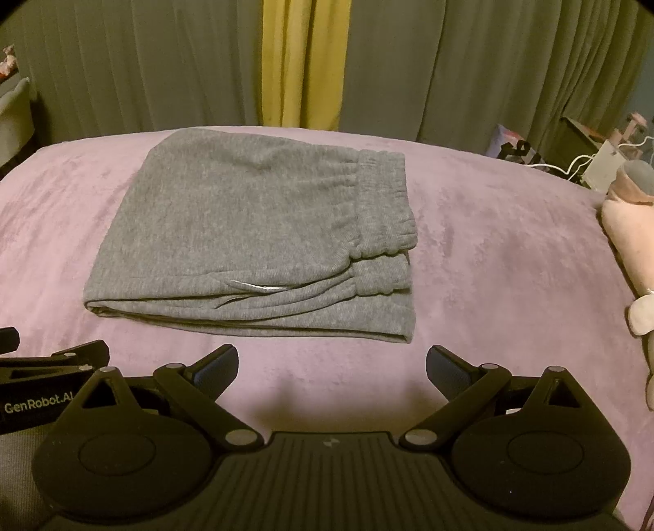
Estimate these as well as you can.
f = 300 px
Query: Using depth, how far is pixel (493, 388) from the mauve plush bed cover at (491, 265)?
[1] 15.6 cm
[2] 61.2 cm
[3] 121.3 cm
[4] 30.9 cm
Result: 4
Query: Using depth, how far is the grey knitted fleece pants at (254, 241) from the ribbed waistband at (384, 221)?
[1] 7.7 cm
[2] 20.2 cm
[3] 12.5 cm
[4] 4.8 cm
Result: 3
Query: Using depth, how far is pixel (543, 259) from pixel (129, 183)?
[1] 63.3 cm
[2] 102.9 cm
[3] 167.4 cm
Result: 1
Query: Using depth, how far is pixel (147, 213) from pixel (256, 125)?
[1] 168.2 cm
[2] 104.0 cm
[3] 64.3 cm
Result: 2
